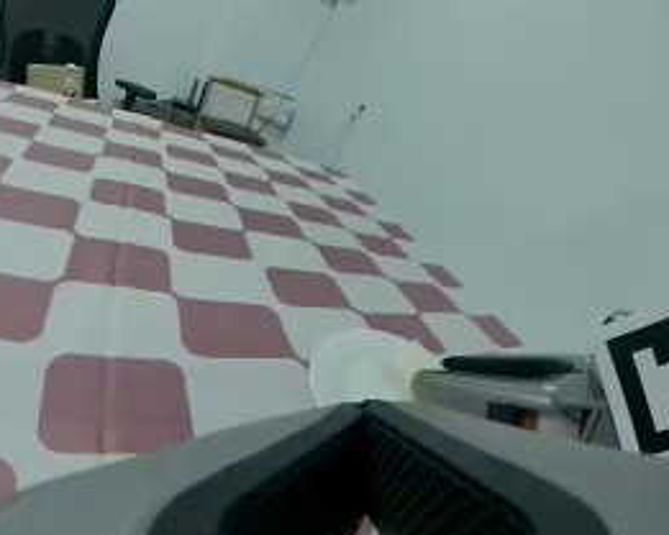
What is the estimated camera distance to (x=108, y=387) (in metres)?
0.211

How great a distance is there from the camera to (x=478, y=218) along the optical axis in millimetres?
1448

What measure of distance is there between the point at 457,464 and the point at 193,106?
108.28 inches

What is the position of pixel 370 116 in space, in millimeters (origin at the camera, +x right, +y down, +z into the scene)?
(199, -843, 2044)

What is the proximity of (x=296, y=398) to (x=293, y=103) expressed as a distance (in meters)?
2.822

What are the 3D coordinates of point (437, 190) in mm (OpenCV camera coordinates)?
(447, -331, 1625)

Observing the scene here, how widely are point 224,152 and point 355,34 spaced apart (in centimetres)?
207.3

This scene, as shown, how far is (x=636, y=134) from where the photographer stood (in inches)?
37.75

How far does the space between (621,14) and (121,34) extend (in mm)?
2661

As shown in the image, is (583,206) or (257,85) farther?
(257,85)

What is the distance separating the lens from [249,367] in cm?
27.7

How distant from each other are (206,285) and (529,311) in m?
1.211

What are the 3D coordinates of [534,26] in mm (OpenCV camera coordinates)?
(792, -939, 1242)

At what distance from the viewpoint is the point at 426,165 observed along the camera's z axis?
66.46 inches

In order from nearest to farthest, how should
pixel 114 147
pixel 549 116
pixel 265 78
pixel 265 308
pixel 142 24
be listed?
pixel 265 308
pixel 114 147
pixel 549 116
pixel 142 24
pixel 265 78

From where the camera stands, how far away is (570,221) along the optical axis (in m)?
1.143

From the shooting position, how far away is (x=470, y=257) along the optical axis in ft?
4.815

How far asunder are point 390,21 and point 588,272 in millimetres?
1773

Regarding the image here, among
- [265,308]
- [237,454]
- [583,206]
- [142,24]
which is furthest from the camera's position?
[142,24]

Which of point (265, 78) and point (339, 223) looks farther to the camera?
point (265, 78)

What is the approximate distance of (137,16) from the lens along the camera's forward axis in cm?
200.3

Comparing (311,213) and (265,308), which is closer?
(265,308)

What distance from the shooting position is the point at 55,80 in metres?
1.160
